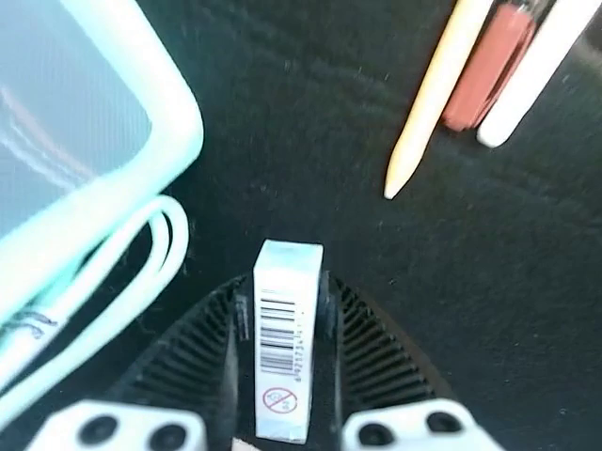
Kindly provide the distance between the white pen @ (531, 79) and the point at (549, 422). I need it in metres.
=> 0.190 meters
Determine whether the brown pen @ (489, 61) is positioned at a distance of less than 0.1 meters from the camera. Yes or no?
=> No
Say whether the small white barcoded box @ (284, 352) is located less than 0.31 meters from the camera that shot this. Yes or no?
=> Yes
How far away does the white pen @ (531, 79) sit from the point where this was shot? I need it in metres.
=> 0.164 meters
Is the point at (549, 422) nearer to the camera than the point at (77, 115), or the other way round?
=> The point at (77, 115)
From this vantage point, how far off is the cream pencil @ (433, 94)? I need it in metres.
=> 0.166 meters
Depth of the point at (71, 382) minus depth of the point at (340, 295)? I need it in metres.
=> 0.112 meters
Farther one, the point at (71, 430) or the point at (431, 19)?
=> The point at (431, 19)
